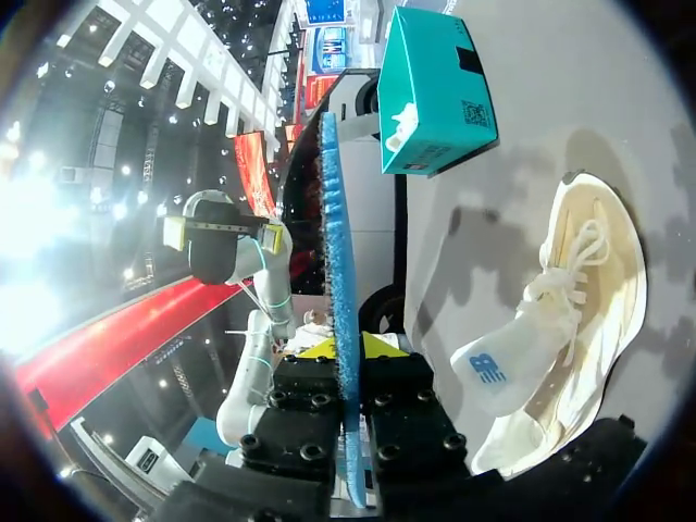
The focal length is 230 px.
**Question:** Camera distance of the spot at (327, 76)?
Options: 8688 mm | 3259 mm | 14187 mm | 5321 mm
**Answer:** 5321 mm

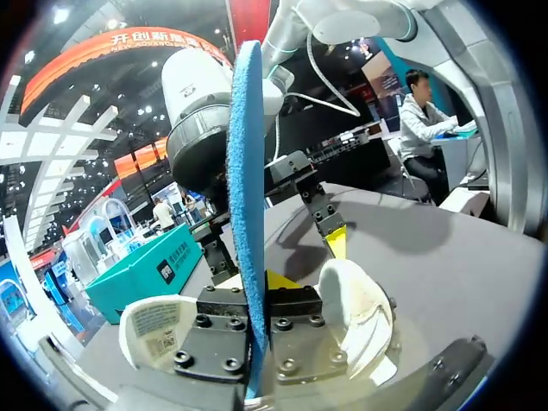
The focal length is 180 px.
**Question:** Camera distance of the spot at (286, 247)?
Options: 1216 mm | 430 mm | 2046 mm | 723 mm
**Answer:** 430 mm

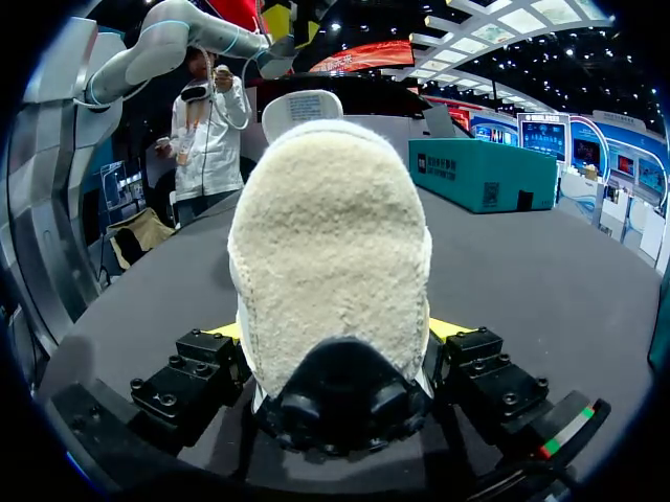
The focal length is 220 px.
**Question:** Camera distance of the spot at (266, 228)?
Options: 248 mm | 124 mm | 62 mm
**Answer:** 62 mm

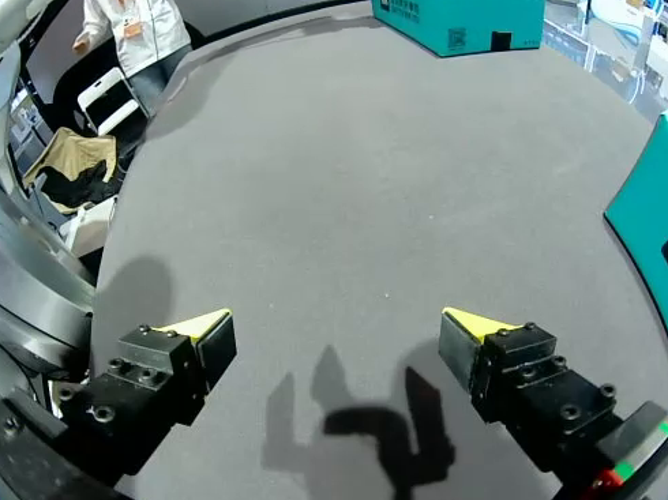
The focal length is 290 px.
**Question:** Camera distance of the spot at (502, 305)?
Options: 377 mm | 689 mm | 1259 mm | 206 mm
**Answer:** 206 mm

